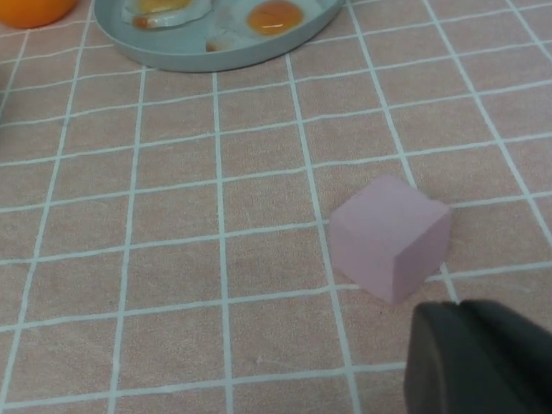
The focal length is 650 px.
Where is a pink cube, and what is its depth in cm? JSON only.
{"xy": [390, 232], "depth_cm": 25.6}
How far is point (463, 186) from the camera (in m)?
0.313
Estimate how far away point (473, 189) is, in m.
0.310
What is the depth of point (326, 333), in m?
0.270
